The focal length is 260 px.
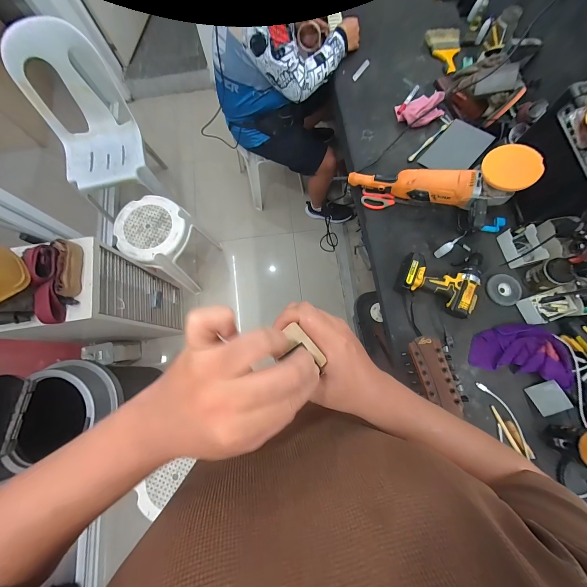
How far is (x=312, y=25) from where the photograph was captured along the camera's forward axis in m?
1.013

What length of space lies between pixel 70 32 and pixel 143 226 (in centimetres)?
83.4

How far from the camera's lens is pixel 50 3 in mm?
1346

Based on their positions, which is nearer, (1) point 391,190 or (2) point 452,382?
(2) point 452,382

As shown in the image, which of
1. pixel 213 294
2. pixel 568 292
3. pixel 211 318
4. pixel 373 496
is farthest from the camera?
pixel 213 294

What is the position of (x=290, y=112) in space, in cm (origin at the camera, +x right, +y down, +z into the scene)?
(-1.3, -74.3, 108.2)

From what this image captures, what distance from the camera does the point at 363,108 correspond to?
0.950 m

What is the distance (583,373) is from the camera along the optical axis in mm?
657

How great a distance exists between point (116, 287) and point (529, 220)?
1.365 meters

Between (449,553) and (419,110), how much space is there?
108.1cm

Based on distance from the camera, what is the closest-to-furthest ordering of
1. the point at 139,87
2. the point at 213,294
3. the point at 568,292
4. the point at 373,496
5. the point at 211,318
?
the point at 211,318 → the point at 373,496 → the point at 568,292 → the point at 213,294 → the point at 139,87

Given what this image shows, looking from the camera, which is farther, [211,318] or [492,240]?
[492,240]

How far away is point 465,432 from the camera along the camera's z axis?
316 millimetres

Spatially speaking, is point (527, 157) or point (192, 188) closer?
point (527, 157)

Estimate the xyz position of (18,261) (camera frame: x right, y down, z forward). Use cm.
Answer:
(-77.4, -9.0, 74.1)

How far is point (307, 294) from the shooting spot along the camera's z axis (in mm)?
1568

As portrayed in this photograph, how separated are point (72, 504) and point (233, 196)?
68.99 inches

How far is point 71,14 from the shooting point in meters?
1.430

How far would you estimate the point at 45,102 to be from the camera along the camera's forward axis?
47.23 inches

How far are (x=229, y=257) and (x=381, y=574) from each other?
1604mm

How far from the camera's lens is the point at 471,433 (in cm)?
31.8

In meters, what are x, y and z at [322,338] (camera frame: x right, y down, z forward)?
(0.027, 0.042, 0.250)

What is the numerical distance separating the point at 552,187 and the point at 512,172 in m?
0.165
